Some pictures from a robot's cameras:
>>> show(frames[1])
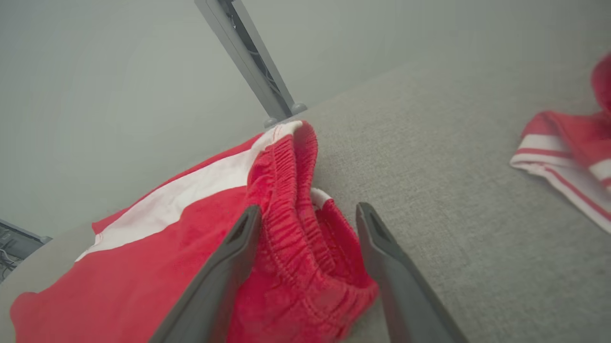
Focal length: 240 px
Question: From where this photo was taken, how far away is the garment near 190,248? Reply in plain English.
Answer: I'd say 6.6 in.

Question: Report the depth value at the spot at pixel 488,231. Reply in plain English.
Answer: The spot at pixel 488,231 sits about 4.4 in away.

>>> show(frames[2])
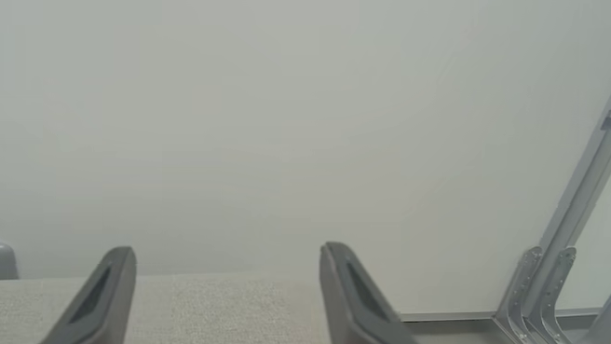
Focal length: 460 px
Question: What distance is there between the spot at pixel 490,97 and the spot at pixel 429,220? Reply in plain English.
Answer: It comes to 8.5 in.

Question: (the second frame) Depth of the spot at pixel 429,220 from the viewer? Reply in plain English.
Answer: I'd estimate 31.9 in.

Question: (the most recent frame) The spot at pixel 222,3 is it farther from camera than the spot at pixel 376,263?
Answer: no

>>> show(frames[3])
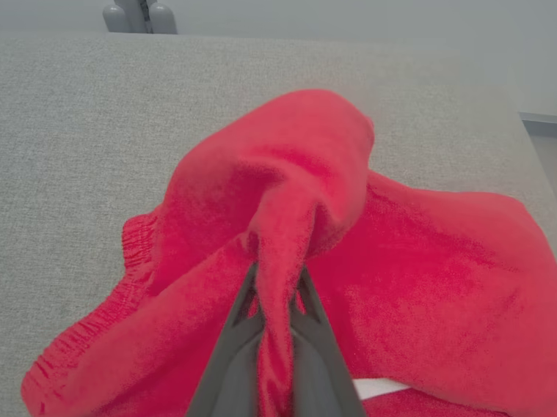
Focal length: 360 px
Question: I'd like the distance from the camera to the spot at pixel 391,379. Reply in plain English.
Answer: 6.6 in from the camera.

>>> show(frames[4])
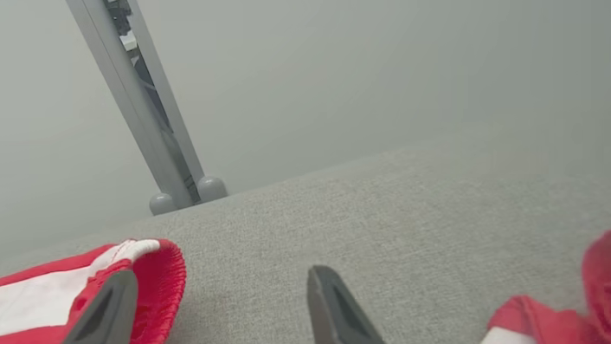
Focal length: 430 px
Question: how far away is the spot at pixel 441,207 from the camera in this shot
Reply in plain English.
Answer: 9.8 in.

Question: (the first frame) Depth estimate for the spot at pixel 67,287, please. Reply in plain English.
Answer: Maybe 7.5 in.

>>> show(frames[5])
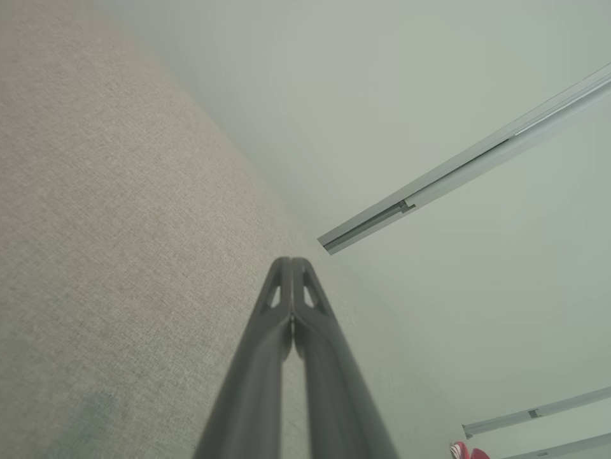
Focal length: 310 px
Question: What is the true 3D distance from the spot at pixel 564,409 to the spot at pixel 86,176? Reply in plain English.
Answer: The distance is about 58.7 in.

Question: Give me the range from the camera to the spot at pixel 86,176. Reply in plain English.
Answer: The spot at pixel 86,176 sits about 8.0 in away.

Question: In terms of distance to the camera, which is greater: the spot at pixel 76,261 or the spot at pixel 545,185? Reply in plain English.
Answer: That's the spot at pixel 545,185.

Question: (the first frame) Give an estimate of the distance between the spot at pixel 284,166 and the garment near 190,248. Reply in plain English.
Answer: roughly 3.9 in

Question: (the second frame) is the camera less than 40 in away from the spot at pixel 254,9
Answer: yes

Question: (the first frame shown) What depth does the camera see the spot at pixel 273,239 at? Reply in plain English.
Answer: Its depth is about 4.0 in.

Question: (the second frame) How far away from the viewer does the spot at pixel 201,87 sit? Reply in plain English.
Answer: Roughly 24.0 in from the viewpoint.

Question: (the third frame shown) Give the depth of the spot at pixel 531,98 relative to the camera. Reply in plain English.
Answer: It's 26.7 in away.

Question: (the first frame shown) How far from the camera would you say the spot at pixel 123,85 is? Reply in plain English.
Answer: Roughly 18.8 in.

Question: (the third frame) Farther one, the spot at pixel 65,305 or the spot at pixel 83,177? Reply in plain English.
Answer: The spot at pixel 83,177, by depth.

